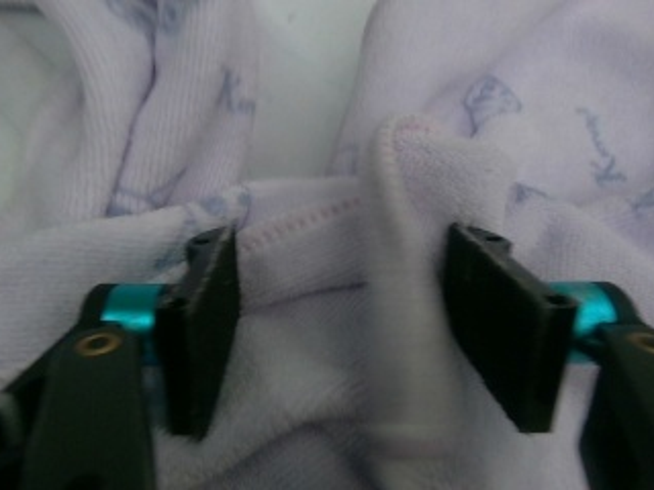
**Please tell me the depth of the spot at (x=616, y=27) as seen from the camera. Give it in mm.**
154

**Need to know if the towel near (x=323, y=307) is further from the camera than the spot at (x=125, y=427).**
Yes.

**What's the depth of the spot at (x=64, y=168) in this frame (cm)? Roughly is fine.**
11

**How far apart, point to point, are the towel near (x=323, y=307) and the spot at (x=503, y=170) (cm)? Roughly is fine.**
5

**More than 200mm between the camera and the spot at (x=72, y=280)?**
No.

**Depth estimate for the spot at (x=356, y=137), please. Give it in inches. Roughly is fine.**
5

